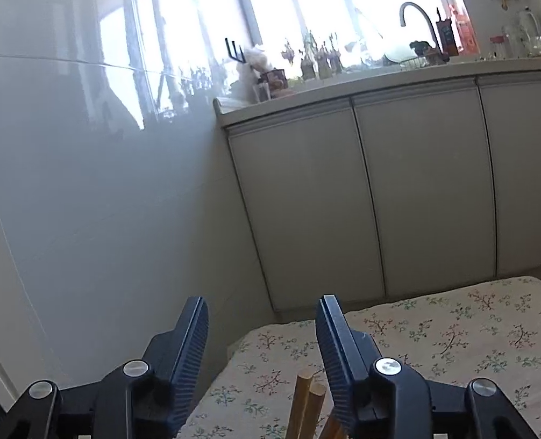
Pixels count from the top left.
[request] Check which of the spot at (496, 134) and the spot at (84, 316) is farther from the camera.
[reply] spot at (496, 134)
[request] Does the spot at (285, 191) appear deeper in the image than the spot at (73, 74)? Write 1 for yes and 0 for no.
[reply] 1
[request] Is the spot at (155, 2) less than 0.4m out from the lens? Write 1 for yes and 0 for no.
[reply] 0
